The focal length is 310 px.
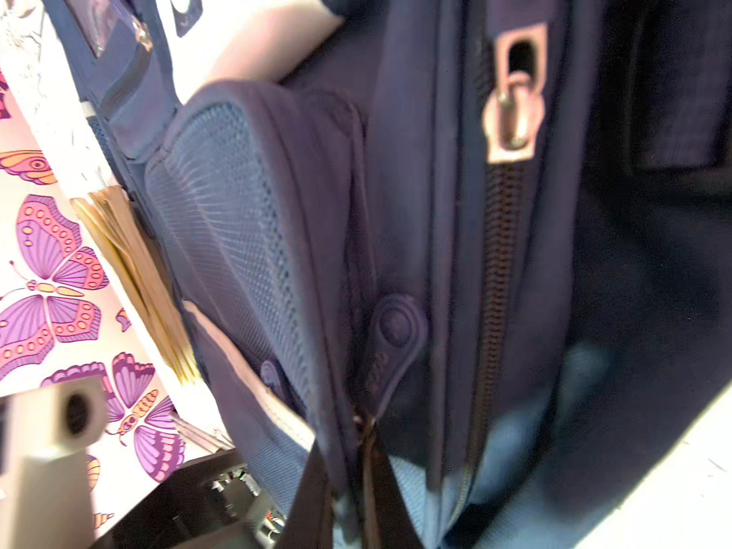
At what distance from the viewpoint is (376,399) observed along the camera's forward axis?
0.09 m

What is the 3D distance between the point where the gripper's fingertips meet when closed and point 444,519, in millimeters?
40

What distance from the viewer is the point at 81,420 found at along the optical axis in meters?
0.15

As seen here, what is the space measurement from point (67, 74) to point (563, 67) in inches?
19.23

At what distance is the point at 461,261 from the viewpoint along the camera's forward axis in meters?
0.08

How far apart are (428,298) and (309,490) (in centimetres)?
5.1

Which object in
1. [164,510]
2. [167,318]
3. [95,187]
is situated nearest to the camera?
[164,510]

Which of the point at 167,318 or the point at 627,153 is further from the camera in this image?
the point at 167,318

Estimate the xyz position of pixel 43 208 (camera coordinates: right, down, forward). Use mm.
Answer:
(-591, -113, 520)

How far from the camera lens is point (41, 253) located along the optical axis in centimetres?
51.4

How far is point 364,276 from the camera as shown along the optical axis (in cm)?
9.0

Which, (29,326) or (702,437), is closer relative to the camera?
(702,437)

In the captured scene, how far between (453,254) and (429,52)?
40 mm

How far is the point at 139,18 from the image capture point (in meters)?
0.13

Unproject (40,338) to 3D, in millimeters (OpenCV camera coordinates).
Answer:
(-578, 107, 508)

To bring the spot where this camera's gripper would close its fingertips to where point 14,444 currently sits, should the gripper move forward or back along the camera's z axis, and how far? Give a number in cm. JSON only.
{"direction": "forward", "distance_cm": 2.7}

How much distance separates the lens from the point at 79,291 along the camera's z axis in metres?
0.55

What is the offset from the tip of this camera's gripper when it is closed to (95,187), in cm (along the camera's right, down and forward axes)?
(-36.6, -16.1, 30.0)

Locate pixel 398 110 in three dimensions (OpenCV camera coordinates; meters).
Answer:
(0.007, -0.034, 0.069)

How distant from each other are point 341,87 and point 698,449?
0.19 meters

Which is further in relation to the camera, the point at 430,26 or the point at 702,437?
the point at 702,437

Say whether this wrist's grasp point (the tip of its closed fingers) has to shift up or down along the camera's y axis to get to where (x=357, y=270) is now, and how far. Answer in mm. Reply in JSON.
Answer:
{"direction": "up", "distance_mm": 50}

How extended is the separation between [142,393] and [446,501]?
2.457 ft

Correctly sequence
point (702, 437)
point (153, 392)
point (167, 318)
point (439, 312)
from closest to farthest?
point (439, 312) < point (702, 437) < point (167, 318) < point (153, 392)

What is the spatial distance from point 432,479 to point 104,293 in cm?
73.5

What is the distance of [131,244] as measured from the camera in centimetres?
26.8

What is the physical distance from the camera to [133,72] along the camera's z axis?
0.467 feet
